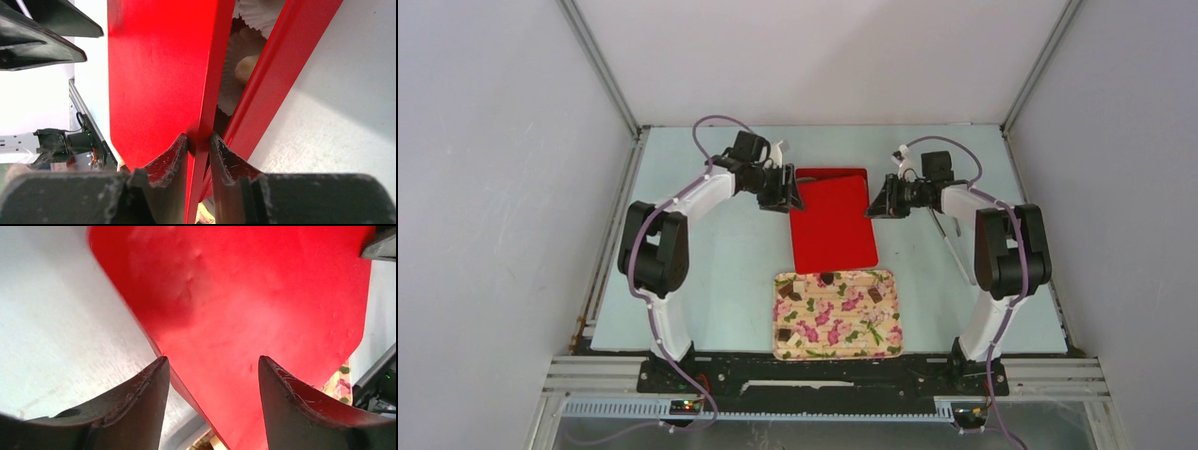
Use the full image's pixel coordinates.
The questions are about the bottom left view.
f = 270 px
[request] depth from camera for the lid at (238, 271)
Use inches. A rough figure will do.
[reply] 6 in.
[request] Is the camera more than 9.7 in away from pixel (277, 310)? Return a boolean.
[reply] False
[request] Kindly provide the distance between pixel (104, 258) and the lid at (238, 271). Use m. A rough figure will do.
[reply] 0.07 m.
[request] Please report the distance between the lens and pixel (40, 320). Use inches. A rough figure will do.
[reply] 7 in.
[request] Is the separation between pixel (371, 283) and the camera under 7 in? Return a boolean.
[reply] False
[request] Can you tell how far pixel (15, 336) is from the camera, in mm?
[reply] 180 mm.
